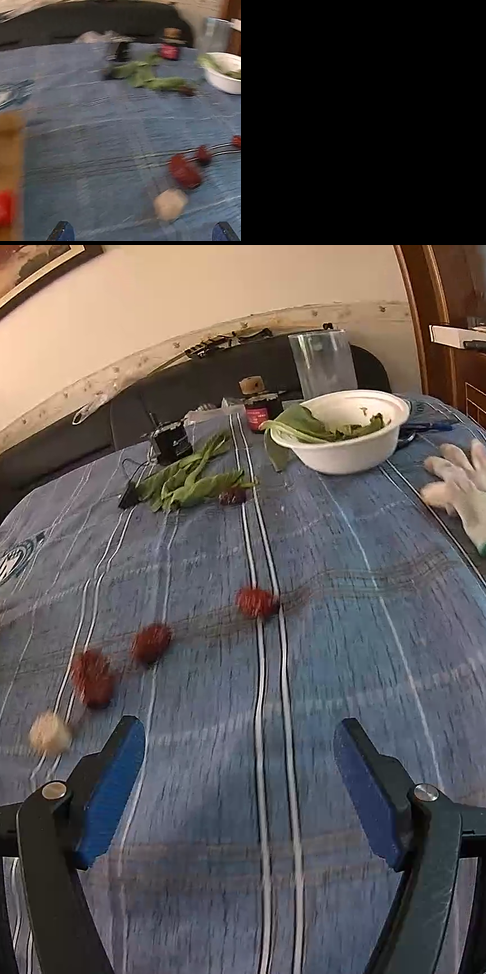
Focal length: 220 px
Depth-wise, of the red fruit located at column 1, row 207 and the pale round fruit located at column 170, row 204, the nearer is the red fruit.
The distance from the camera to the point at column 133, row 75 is 17.9 inches.
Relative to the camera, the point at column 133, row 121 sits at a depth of 12.8 inches.
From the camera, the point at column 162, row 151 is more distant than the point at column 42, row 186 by 2.2 inches.
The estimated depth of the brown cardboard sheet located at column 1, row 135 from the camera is 10.6 inches.
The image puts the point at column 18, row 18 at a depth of 45.7 inches.
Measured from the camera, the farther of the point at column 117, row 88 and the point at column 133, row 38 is the point at column 133, row 38.
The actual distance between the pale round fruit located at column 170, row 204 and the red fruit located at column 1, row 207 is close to 6.1 inches.
